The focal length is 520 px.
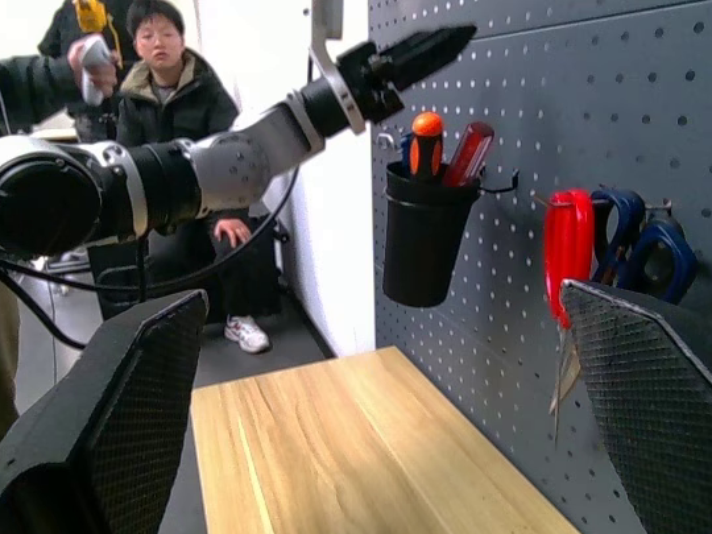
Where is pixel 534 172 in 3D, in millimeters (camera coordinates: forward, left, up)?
(415, -141, 75)

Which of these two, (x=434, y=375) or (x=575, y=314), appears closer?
(x=575, y=314)

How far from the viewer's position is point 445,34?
0.380 m

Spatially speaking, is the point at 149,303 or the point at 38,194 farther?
the point at 38,194

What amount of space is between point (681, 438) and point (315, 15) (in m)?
0.380

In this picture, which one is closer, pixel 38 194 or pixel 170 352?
pixel 170 352

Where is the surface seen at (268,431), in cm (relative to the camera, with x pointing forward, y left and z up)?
(58.4, 9.9, -18.6)

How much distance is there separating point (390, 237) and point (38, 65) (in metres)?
0.866

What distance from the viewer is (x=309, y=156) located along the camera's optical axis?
423 millimetres

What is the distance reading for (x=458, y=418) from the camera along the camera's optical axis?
596 millimetres

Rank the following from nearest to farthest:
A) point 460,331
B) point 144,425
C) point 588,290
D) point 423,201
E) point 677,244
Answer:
point 144,425
point 588,290
point 677,244
point 423,201
point 460,331

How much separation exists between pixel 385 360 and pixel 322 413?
0.144 m

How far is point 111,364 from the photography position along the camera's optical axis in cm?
6.7

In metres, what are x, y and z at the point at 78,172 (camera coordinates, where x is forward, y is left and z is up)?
(0.296, 0.161, 0.055)

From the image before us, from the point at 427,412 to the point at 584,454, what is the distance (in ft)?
0.702

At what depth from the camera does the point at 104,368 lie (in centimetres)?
6.7

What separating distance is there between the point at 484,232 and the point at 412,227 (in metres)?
0.107

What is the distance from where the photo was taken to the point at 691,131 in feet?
0.955

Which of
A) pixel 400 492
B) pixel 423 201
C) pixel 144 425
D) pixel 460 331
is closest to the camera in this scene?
pixel 144 425

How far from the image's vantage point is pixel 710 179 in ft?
0.938

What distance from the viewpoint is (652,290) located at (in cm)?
30.1

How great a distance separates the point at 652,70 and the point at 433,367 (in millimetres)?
439

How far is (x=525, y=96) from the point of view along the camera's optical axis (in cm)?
41.2
